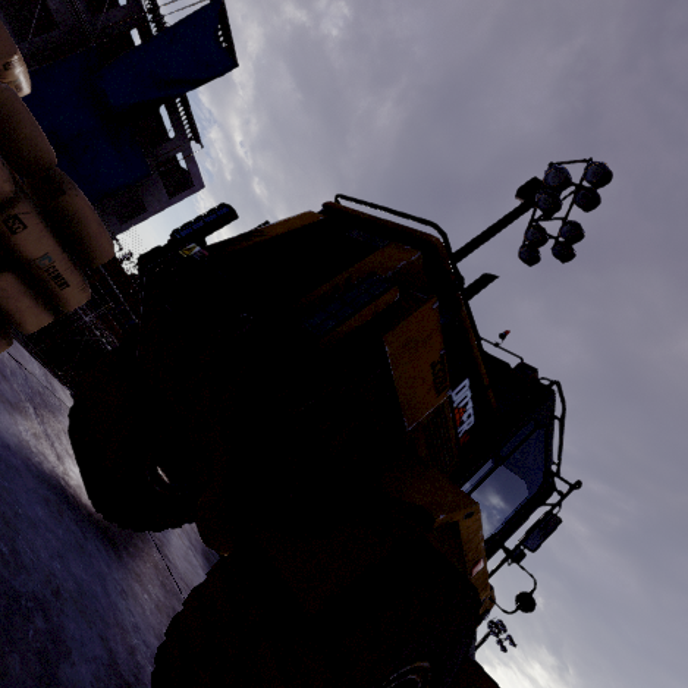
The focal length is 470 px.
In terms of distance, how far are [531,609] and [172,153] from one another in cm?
3359

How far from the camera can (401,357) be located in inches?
108

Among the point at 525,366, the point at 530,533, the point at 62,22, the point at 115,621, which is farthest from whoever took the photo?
the point at 62,22

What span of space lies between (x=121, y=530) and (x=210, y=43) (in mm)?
30104

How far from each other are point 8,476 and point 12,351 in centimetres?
260

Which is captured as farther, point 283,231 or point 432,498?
point 283,231

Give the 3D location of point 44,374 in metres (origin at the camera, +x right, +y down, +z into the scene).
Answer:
(-3.79, 0.38, 5.70)

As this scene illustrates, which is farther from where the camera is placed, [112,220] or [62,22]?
[112,220]

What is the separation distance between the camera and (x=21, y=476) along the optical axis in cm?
317

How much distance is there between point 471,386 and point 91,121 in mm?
29026

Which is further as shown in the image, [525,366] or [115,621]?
[525,366]

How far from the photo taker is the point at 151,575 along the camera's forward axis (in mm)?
4606

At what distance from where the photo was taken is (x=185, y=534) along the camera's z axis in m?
7.98

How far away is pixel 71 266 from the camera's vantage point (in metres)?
2.04

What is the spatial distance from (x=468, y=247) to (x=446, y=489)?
29.2 feet

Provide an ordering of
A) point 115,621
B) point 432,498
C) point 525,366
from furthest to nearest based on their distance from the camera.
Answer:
point 525,366, point 115,621, point 432,498

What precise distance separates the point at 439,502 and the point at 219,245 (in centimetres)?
235

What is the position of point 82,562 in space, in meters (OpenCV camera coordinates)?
(-1.84, 1.53, 3.24)

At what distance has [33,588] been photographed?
243 centimetres

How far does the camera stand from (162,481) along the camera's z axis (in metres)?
4.37

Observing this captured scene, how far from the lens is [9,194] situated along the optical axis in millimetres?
1693

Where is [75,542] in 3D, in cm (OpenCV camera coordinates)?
(-196, 144, 335)

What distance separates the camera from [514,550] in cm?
543
